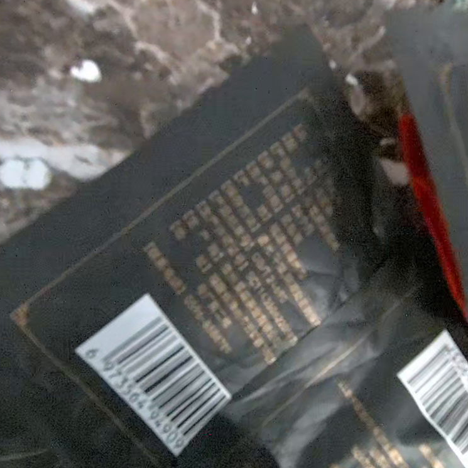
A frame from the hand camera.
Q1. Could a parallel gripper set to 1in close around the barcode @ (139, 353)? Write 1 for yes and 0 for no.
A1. 1

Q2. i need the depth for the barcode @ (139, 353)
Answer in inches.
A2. 3.1in

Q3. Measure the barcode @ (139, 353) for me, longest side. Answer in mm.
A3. 26mm

